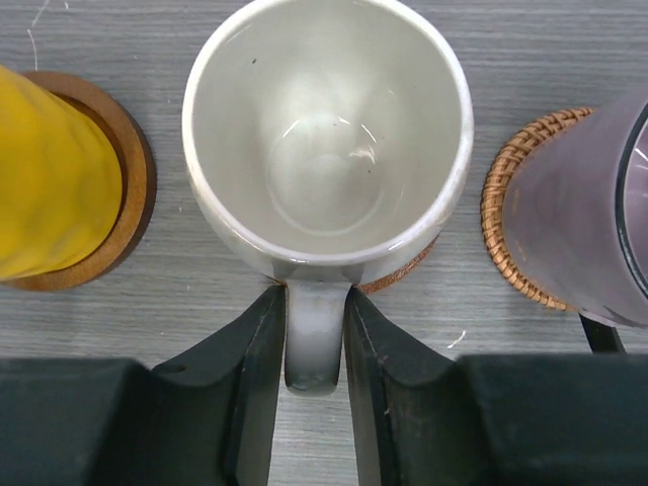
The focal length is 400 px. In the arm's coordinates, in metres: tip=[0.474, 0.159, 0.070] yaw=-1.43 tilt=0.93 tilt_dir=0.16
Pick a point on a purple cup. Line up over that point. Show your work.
Purple cup: pixel (574, 217)
Spot straight below the gripper: (312, 295)
Offset right in the picture ~ 0.083 m
Offset up in the picture ~ 0.026 m
Picture right, in the arm's axes = (cos(yaw), sin(yaw)) = (cos(-1.43), sin(-1.43)) = (0.140, -0.990)
Picture up, in the arm's axes = (-sin(yaw), cos(yaw)) = (0.990, 0.140)
Move = offset right * picture right + offset up * picture up = 0.083 * (0.140, -0.990) + 0.026 * (0.990, 0.140) = (0.037, -0.079) m
Goal = tip + move = (0.474, 0.159) + (0.037, -0.079) = (0.511, 0.080) m
Length of the move = sqrt(0.037**2 + (-0.079)**2) = 0.087 m
Lined up already (within 0.02 m)? 0.087 >= 0.02, so no
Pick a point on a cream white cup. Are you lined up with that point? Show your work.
Cream white cup: pixel (327, 108)
Spot straight below the gripper: (312, 295)
Offset right in the picture ~ 0.007 m
Offset up in the picture ~ 0.068 m
Picture right, in the arm's axes = (cos(yaw), sin(yaw)) = (cos(-1.43), sin(-1.43)) = (0.140, -0.990)
Picture up, in the arm's axes = (-sin(yaw), cos(yaw)) = (0.990, 0.140)
Move = offset right * picture right + offset up * picture up = 0.007 * (0.140, -0.990) + 0.068 * (0.990, 0.140) = (0.068, 0.003) m
Goal = tip + move = (0.474, 0.159) + (0.068, 0.003) = (0.542, 0.162) m
Length of the move = sqrt(0.068**2 + 0.003**2) = 0.068 m
Lined up (within 0.02 m)? 0.068 >= 0.02, so no
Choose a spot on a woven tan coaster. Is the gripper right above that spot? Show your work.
Woven tan coaster: pixel (532, 136)
Spot straight below the gripper: (312, 295)
Offset right in the picture ~ 0.105 m
Offset up in the picture ~ 0.074 m
Picture right, in the arm's axes = (cos(yaw), sin(yaw)) = (cos(-1.43), sin(-1.43)) = (0.140, -0.990)
Picture up, in the arm's axes = (-sin(yaw), cos(yaw)) = (0.990, 0.140)
Move = offset right * picture right + offset up * picture up = 0.105 * (0.140, -0.990) + 0.074 * (0.990, 0.140) = (0.088, -0.094) m
Goal = tip + move = (0.474, 0.159) + (0.088, -0.094) = (0.562, 0.065) m
Length of the move = sqrt(0.088**2 + (-0.094)**2) = 0.129 m
Lined up (within 0.02 m)? 0.129 >= 0.02, so no
